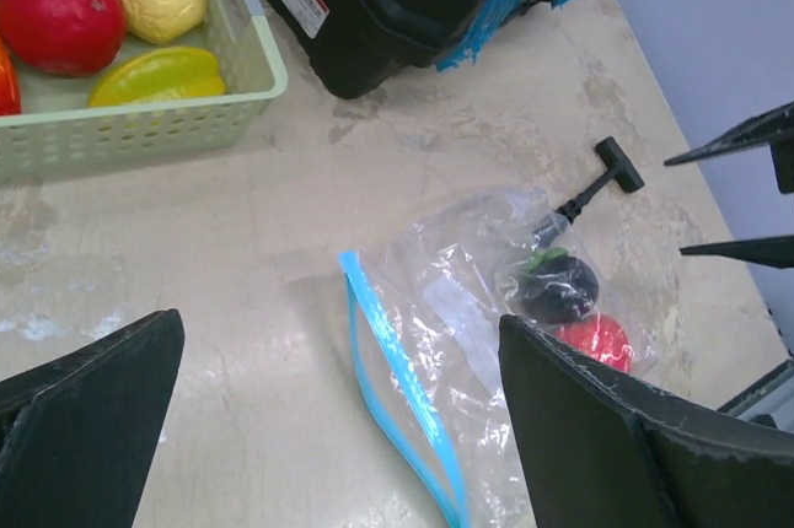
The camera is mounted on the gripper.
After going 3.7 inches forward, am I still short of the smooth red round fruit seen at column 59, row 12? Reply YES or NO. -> YES
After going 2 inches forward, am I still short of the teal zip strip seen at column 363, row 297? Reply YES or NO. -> YES
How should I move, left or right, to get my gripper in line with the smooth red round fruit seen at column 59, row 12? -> Left, as far as I can tell.
